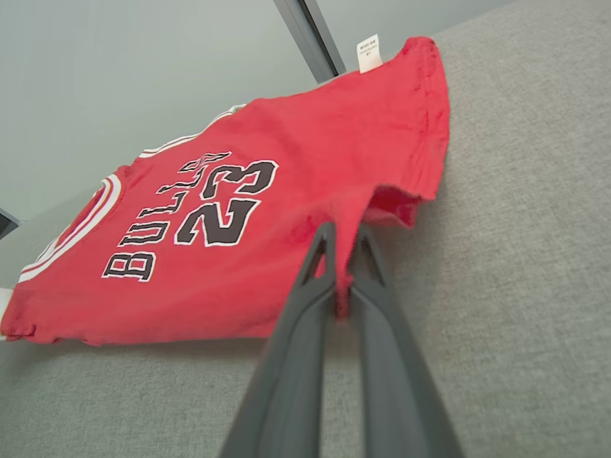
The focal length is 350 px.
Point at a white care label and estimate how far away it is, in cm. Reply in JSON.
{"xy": [366, 62], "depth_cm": 33.2}
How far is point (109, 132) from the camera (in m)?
0.761
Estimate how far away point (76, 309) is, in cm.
24.3
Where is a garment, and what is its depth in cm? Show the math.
Location: (170, 265)
Opposite edges: (0, 325), (445, 150)
Size in pixels = sqrt((445 - 0)^2 + (325 - 150)^2) = 478 px
True size ≈ 32.0 cm
Distance from the camera = focal length * true size / size in pixels = 350 * 32.0 / 478 = 23.4 cm
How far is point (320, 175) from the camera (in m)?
0.235
